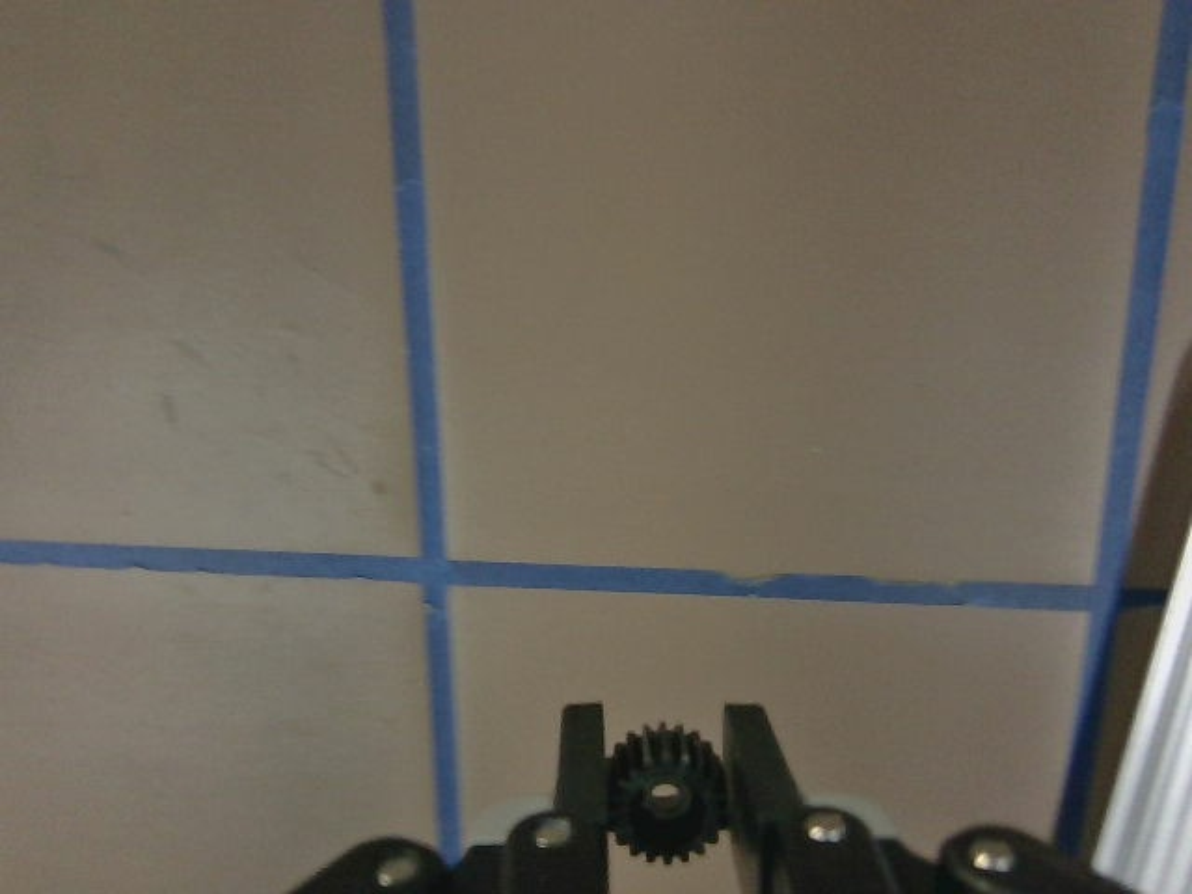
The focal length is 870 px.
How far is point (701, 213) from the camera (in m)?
0.281
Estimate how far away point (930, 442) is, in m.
0.294
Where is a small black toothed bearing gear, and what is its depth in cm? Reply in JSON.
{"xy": [663, 772], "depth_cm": 13.4}
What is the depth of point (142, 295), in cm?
30.2
